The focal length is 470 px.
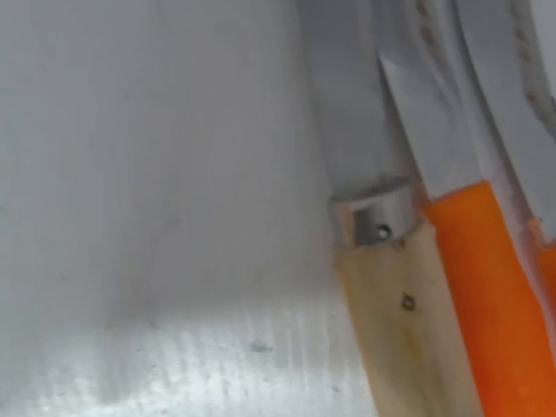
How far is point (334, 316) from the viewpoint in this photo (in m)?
0.108

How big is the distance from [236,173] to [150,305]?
33 mm

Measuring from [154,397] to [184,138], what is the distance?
56mm

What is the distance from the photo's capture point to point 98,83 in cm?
8.9

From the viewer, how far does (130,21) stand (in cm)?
8.7

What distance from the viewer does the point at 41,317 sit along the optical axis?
9.7 cm

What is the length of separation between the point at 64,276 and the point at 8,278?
0.039ft

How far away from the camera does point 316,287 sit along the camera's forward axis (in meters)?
0.105

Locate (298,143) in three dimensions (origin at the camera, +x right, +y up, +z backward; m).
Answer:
(0.004, 0.012, -0.097)

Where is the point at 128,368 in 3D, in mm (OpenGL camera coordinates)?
(-34, -34, -102)

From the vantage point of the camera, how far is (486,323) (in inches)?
4.08

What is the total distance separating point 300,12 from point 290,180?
0.029m

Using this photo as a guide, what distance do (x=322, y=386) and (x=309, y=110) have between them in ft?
0.194

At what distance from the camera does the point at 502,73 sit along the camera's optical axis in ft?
0.330

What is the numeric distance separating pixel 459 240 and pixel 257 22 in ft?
0.188

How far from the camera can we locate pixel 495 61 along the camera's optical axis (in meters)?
0.100

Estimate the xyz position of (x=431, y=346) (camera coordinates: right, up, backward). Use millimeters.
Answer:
(29, -25, -93)

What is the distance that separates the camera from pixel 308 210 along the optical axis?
10.1 centimetres
